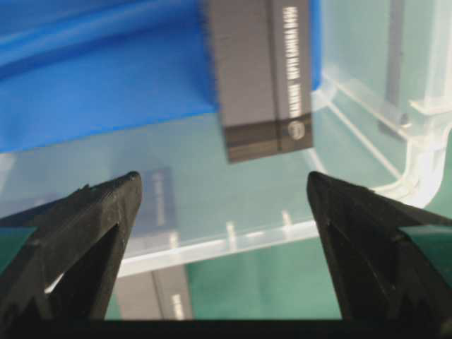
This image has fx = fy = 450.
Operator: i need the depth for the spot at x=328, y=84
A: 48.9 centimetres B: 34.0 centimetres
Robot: B
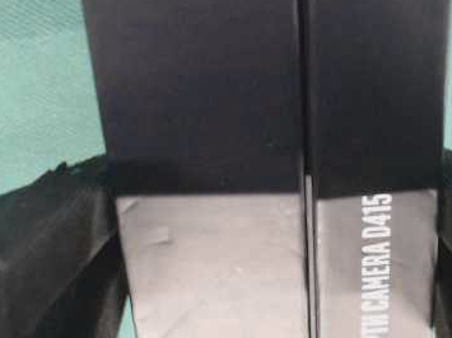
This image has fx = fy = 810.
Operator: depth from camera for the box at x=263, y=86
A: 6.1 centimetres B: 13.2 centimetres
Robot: B
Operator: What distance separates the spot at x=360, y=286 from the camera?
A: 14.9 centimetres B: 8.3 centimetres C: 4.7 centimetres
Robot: A
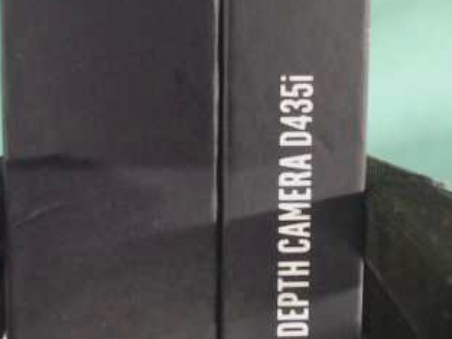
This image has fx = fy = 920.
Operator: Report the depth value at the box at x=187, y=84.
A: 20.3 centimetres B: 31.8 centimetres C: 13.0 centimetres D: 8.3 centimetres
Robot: C
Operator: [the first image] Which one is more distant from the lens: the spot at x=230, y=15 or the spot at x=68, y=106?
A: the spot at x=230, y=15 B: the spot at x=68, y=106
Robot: B
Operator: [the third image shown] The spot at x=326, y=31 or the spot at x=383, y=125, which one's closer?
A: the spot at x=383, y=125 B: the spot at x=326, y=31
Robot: B
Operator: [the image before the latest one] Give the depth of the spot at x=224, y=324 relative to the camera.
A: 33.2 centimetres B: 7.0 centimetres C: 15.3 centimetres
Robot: C
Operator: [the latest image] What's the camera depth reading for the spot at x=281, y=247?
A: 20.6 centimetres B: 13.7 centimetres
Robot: B
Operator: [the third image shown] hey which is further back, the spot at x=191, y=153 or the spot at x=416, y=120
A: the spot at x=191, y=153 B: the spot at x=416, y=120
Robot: B
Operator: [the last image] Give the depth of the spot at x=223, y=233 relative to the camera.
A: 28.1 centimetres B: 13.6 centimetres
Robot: B
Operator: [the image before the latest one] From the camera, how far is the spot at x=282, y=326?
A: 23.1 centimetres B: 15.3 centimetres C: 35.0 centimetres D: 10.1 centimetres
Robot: B
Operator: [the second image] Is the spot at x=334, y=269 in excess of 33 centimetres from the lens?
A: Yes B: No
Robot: B
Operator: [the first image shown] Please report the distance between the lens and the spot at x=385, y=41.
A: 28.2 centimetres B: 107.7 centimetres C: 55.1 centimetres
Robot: A
